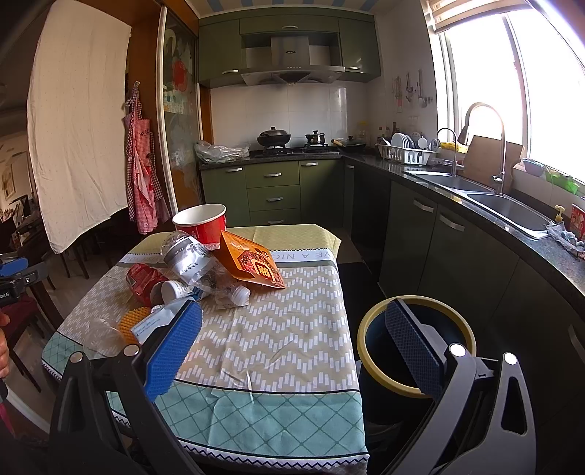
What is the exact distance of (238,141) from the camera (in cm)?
223.2

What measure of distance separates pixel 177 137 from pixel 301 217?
1.303 meters

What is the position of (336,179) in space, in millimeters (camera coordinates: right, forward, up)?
(419, 1931, 553)

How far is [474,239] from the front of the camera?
507mm

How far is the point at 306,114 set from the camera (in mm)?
2140

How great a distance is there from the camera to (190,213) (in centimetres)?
52.9

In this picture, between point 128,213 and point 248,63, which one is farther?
point 248,63

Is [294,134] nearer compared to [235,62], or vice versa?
[235,62]

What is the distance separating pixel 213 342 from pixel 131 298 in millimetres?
235

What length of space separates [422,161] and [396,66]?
3.509 feet

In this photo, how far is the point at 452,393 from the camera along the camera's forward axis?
0.042 m

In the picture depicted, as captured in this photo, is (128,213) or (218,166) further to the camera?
(218,166)

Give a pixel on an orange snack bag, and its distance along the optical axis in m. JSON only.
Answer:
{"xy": [252, 264], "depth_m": 0.358}

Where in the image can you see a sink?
[508, 212]

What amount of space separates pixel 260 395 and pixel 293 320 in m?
0.134

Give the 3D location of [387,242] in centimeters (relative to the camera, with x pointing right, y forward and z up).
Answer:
(55.3, 118.6, -0.7)

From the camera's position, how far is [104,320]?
30.7cm

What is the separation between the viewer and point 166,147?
120.7cm

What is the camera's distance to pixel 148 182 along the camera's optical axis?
1259 millimetres
